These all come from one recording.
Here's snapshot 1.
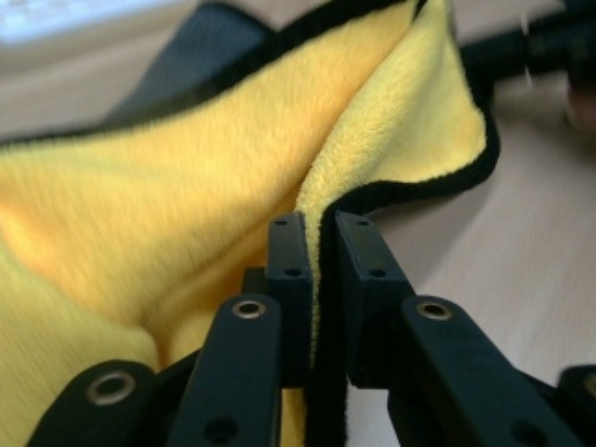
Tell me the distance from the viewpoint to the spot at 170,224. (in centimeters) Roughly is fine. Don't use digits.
twelve centimetres
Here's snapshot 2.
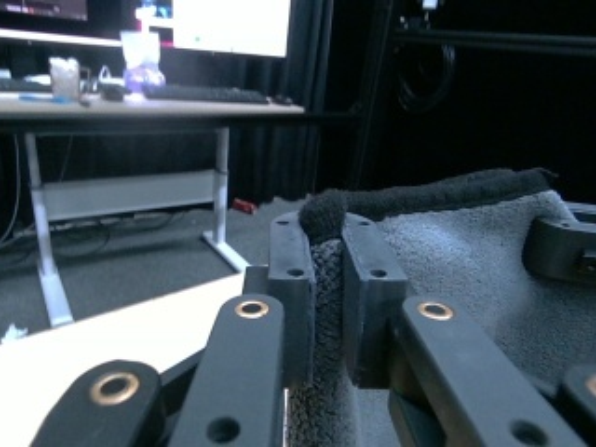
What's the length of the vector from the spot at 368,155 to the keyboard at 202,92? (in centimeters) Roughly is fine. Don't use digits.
sixty-four centimetres
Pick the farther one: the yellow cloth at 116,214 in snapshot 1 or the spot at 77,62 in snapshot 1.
the spot at 77,62 in snapshot 1
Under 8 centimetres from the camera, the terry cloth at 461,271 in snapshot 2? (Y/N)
N
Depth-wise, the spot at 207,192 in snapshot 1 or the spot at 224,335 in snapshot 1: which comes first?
the spot at 224,335 in snapshot 1
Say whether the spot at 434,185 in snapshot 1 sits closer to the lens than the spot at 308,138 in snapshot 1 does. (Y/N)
N
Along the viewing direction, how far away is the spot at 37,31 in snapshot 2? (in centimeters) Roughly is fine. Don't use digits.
one hundred twenty-five centimetres
